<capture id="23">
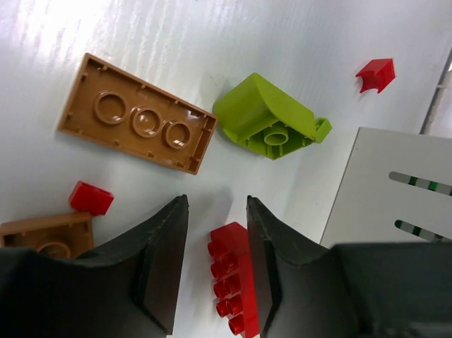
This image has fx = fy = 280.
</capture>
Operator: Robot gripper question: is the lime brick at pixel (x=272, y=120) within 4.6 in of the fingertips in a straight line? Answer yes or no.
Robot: yes
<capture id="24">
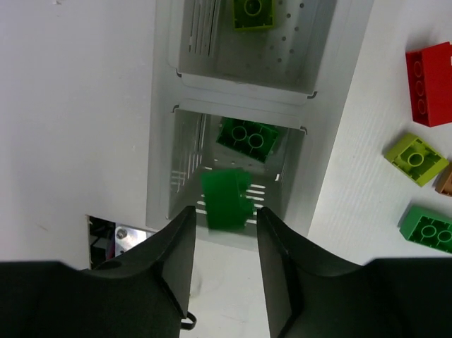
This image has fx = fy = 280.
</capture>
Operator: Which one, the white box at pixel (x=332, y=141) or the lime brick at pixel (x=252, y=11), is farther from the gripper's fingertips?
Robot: the lime brick
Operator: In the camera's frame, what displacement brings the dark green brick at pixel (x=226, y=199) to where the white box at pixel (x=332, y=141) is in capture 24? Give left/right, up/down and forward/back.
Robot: right: 2.3 in, then up: 1.3 in, then forward: 0.1 in
